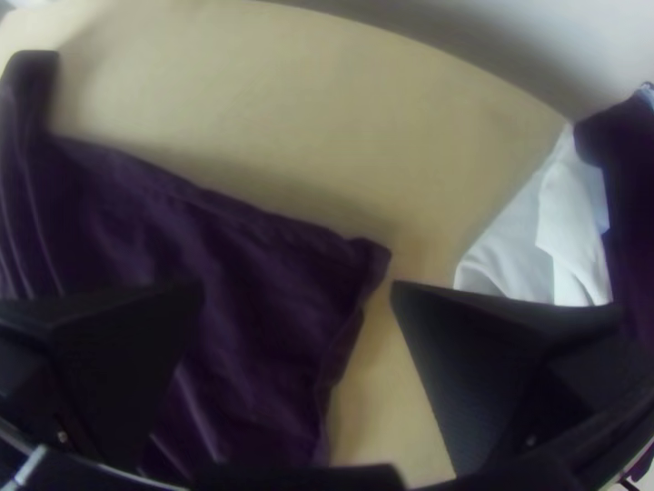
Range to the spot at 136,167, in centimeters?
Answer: Around 20.7 cm.
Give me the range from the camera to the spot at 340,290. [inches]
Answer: Around 8.0 in.
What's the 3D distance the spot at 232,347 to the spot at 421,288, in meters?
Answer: Around 0.156 m.
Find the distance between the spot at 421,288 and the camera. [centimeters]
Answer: Around 9.2 cm.
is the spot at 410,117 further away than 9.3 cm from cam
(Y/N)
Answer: Y.
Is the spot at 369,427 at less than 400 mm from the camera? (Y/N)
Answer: Y.
